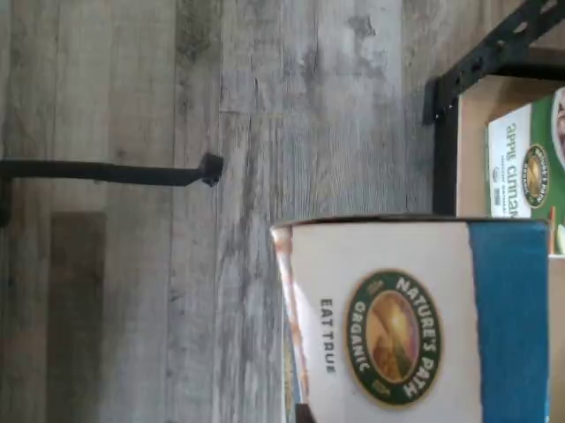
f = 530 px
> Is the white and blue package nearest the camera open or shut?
It looks shut
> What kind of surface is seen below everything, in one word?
Floor
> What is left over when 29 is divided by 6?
Dividing 29 by 6 leaves a remainder of 5.
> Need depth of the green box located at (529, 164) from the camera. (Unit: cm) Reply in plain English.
It's roughly 42.8 centimeters from the lens.
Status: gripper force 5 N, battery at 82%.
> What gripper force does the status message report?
5 N
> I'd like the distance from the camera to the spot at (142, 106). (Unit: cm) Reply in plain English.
About 56.9 centimeters from the camera.
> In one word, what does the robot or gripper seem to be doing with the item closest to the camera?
Grasping
